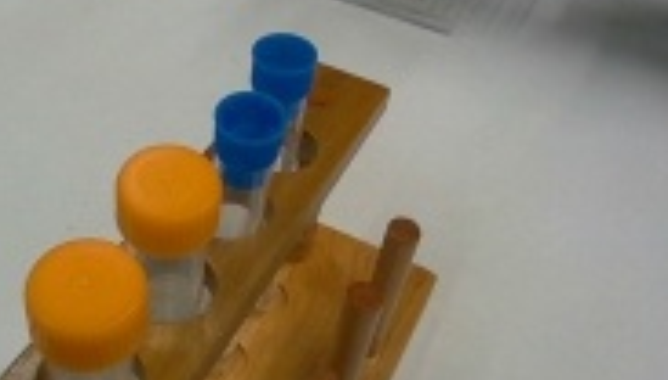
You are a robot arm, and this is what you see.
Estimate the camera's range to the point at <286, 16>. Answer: It's 43.9 cm away.
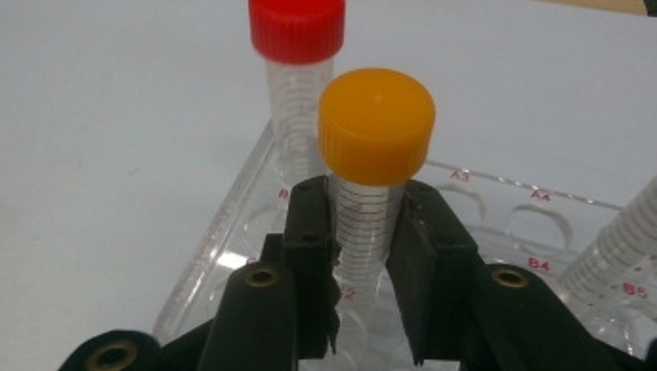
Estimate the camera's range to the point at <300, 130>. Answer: It's 9.8 cm away.
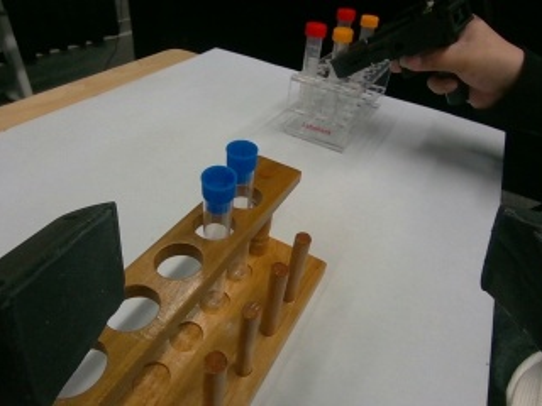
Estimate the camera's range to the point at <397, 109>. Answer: It's 54.6 cm away.
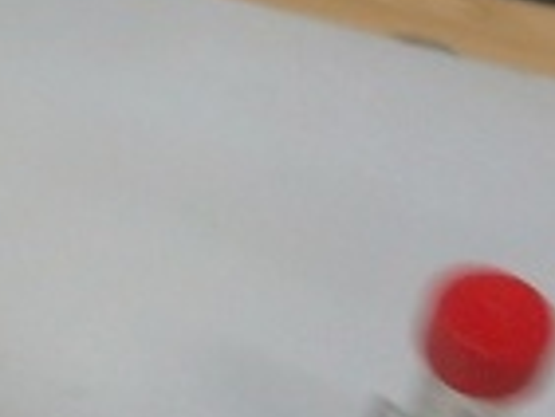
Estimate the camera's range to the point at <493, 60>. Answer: It's 45.2 cm away.
